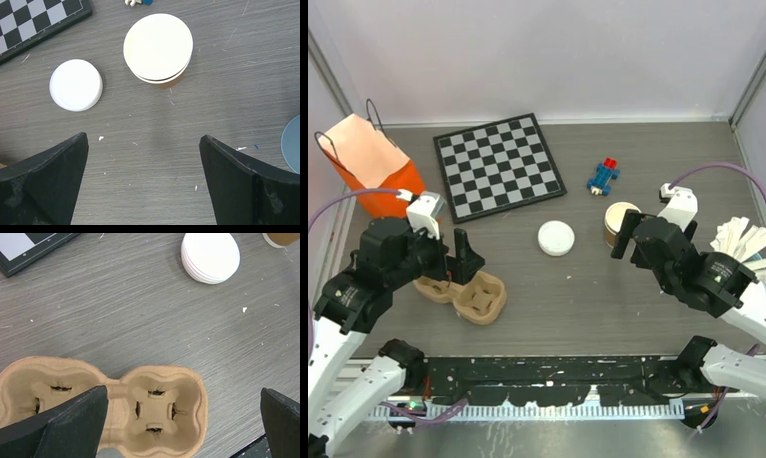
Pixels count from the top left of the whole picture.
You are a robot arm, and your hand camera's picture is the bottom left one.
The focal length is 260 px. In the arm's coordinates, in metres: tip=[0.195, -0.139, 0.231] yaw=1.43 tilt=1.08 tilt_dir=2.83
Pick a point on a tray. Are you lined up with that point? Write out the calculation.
Tray: at (7, 389)
Spot straight below the gripper: (139, 400)
Offset right in the picture ≈ -0.128 m
Offset up in the picture ≈ 0.007 m
Picture right, in the arm's axes = (cos(yaw), sin(yaw)) = (cos(1.43), sin(1.43)) = (0.140, 0.990)
Picture up, in the arm's axes = (-sin(yaw), cos(yaw)) = (-0.990, 0.140)
Move = offset right × picture right + offset up × picture up = -0.128 × (0.140, 0.990) + 0.007 × (-0.990, 0.140) = (-0.025, -0.126) m
New position = tip + move = (0.195, -0.139) + (-0.025, -0.126) = (0.170, -0.265) m
Distance to move = √((-0.025)² + (-0.126)²) = 0.128 m
Lined up (within 0.02 m)? 0.128 ≥ 0.02, so no
